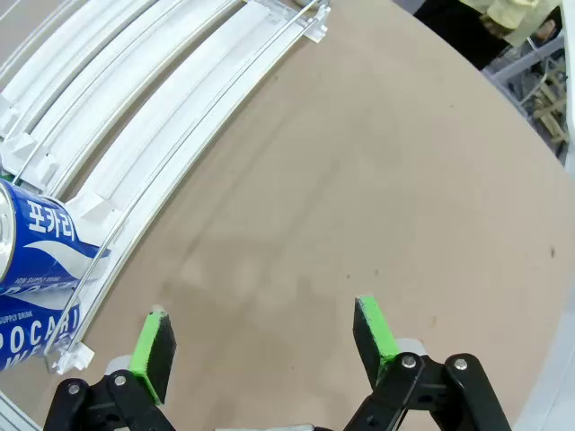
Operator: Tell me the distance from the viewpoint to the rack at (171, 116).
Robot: Looking through the camera, the rack at (171, 116) is about 243 mm away.
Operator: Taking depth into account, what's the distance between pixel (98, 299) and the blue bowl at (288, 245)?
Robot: I don't see any blue bowl in this image.
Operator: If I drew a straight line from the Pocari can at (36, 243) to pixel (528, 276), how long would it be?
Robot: The estimated distance from pixel (528, 276) to the Pocari can at (36, 243) is 458 mm.
